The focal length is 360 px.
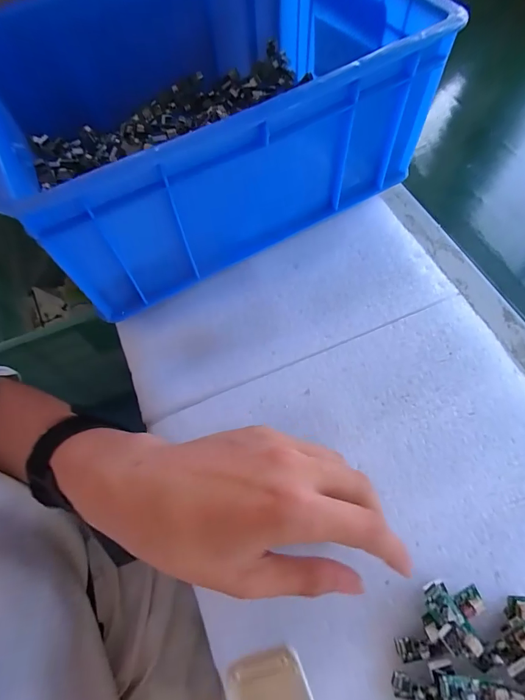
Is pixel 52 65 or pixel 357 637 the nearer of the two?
pixel 357 637

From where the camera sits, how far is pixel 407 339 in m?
0.287

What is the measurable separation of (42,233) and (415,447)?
281mm

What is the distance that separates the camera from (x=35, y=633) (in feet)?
0.750

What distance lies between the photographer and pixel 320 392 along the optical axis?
273mm

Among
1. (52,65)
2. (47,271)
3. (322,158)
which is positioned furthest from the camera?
(47,271)

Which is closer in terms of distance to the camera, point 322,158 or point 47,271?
point 322,158

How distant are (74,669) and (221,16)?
60.2 cm

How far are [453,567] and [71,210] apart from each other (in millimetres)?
320

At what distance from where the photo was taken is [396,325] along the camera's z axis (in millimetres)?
293

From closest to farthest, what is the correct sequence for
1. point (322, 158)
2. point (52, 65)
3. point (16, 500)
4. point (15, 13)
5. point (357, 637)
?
point (357, 637) < point (16, 500) < point (322, 158) < point (15, 13) < point (52, 65)

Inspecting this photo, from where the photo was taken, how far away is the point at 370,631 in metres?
0.203

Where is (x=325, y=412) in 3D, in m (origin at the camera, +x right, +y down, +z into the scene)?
(0.047, 0.047, 0.265)

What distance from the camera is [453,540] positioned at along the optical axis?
22.3cm

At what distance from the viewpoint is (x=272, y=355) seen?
0.290m

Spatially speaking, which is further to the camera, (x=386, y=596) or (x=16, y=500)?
(x=16, y=500)

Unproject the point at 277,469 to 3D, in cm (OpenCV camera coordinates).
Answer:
(0.7, 5.7, 16.7)

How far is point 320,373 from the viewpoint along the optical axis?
280 mm

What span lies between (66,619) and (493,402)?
35.4 centimetres

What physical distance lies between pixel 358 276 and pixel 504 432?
163mm

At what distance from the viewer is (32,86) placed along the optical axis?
419 millimetres

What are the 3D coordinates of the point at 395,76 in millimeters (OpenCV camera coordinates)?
(94, -192, 268)

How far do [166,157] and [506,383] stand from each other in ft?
0.924
